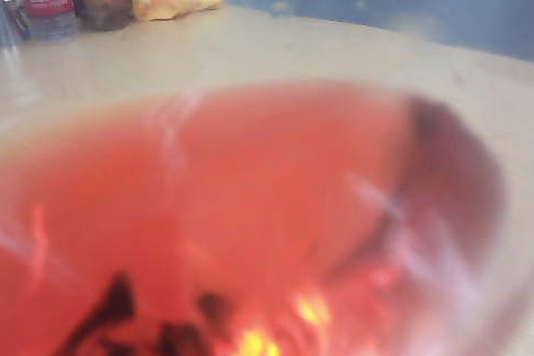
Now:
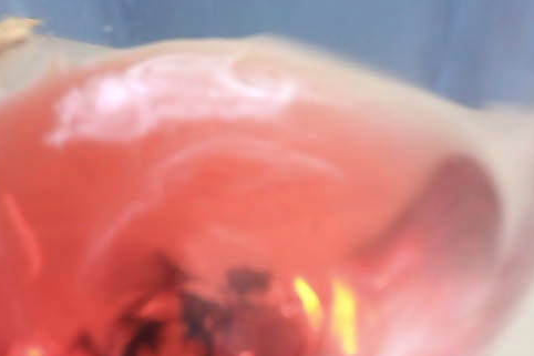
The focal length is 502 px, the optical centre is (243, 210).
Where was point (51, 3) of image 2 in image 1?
out of view
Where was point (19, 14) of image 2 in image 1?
out of view
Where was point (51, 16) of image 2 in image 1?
out of view
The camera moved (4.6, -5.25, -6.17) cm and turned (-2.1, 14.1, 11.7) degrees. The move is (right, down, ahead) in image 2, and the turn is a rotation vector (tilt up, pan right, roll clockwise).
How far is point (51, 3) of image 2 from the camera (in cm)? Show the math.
Same point in image 1: out of view, so can't triangulate
Estimated depth ≈ 91.4 cm
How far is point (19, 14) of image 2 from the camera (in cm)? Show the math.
Same point in image 1: out of view, so can't triangulate
Estimated depth ≈ 90.7 cm
